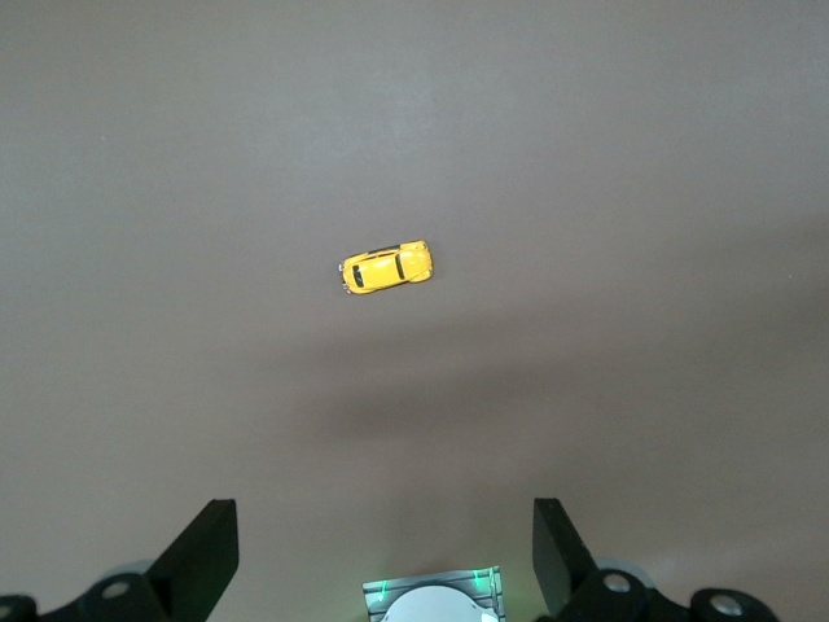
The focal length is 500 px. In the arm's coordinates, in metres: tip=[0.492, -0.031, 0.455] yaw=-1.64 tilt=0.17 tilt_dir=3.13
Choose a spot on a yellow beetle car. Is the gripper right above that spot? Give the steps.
Yellow beetle car: at (390, 266)
Where the gripper would land: (405, 276)
Error right in the image: about -0.017 m
Error up in the image: about 0.014 m
Image right, in the arm's axes = (cos(yaw), sin(yaw)) = (cos(-1.64), sin(-1.64)) = (-0.069, -0.998)
Image up, in the arm's axes = (-sin(yaw), cos(yaw)) = (0.998, -0.069)
Move = error right * image right + error up * image up = -0.017 * (-0.069, -0.998) + 0.014 * (0.998, -0.069) = (0.015, 0.016) m
New position = tip + move = (0.492, -0.031) + (0.015, 0.016) = (0.507, -0.015) m
Distance to move = sqrt(0.015^2 + 0.016^2) = 0.022 m
Lined up (within 0.02 m)? 0.022 >= 0.02, so no
